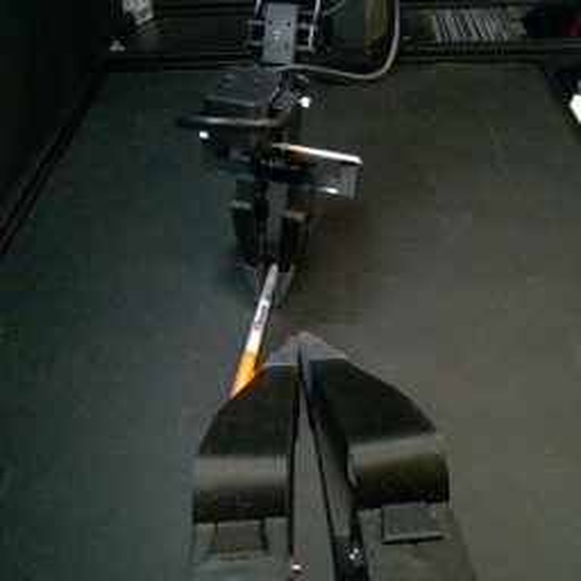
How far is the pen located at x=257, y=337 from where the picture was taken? 34.1cm
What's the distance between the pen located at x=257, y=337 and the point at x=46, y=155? 39.9cm
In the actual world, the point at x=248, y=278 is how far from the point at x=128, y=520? 19.0cm
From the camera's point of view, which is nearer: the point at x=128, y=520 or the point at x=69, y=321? the point at x=128, y=520
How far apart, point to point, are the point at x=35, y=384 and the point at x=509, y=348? 45.8cm
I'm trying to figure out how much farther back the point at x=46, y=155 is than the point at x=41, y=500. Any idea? 21.0cm
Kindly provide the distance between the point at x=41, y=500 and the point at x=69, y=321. 13.9cm
